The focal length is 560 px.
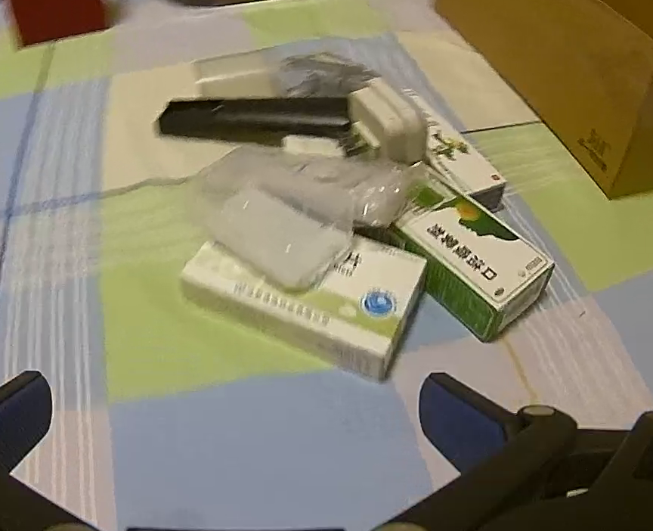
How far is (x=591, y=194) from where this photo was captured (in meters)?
0.39

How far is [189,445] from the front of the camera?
0.26 metres

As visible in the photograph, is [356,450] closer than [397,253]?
Yes

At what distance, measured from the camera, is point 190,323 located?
308 mm

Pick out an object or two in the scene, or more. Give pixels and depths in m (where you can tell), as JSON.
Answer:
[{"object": "open cardboard box", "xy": [575, 53], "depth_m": 0.379}, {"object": "white charger plug", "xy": [390, 121], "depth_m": 0.345}, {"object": "long black bar", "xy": [258, 119], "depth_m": 0.404}, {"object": "clear plastic case", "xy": [280, 234]}, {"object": "white-and-blue medicine box", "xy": [311, 310], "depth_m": 0.286}, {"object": "green medicine box", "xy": [477, 265], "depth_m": 0.304}]

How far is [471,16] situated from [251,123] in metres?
0.27

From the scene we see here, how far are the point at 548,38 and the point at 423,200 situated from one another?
20.0cm

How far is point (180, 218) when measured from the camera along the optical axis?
1.190 ft

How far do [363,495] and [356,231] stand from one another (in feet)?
0.50

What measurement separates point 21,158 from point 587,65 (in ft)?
1.47

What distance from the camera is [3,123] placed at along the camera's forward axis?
16.89 inches

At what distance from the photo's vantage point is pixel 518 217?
0.37 m

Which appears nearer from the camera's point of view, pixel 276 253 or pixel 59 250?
pixel 276 253

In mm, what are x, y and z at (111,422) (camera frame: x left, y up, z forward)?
(107, -81, 264)

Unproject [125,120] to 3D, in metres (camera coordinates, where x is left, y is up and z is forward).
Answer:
(0.164, 0.120, 0.433)

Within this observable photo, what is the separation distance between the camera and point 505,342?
0.31 m

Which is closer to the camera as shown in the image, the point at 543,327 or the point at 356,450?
the point at 356,450

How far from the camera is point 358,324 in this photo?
11.11 inches
